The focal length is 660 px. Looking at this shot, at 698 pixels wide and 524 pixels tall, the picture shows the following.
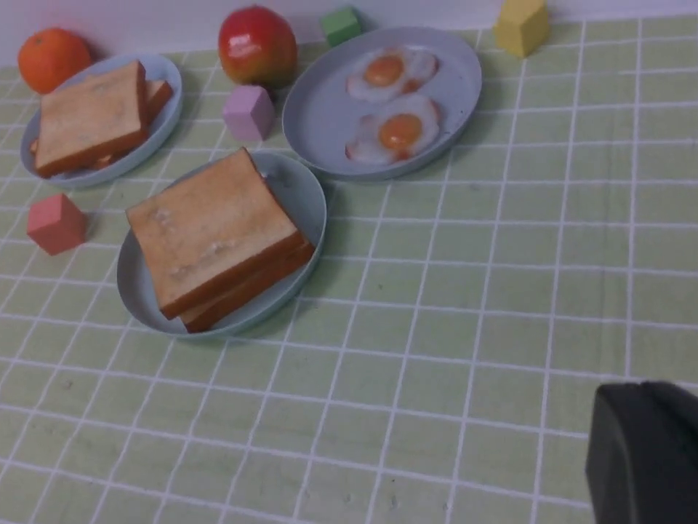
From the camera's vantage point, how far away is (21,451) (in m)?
0.51

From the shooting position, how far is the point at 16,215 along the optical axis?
0.69 metres

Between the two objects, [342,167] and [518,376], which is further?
[342,167]

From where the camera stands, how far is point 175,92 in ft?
2.32

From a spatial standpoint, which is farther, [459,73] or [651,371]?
[459,73]

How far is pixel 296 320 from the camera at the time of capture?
502 mm

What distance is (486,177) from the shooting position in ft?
1.73

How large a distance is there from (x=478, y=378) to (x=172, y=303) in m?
0.23

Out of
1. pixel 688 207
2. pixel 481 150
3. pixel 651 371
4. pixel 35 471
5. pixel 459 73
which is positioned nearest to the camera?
pixel 651 371

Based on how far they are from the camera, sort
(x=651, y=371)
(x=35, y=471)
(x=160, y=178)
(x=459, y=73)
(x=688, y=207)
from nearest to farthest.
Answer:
(x=651, y=371), (x=688, y=207), (x=35, y=471), (x=459, y=73), (x=160, y=178)

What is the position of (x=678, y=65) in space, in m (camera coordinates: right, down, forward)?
(0.269, -0.161, 0.534)

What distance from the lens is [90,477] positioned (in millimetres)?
475

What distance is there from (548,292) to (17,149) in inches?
24.08

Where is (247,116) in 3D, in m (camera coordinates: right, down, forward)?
(-0.093, -0.134, 0.616)

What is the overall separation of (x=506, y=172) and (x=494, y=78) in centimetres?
11.4

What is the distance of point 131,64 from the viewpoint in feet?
2.32

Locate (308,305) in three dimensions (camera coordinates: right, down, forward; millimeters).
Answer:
(-31, 33, 507)

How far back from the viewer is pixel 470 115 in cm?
54.5

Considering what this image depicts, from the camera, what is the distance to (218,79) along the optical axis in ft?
2.36

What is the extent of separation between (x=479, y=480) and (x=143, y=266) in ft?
1.12

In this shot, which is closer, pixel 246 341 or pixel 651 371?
pixel 651 371

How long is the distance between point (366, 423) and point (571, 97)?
32.3cm

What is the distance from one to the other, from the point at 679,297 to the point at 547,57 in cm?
26.7
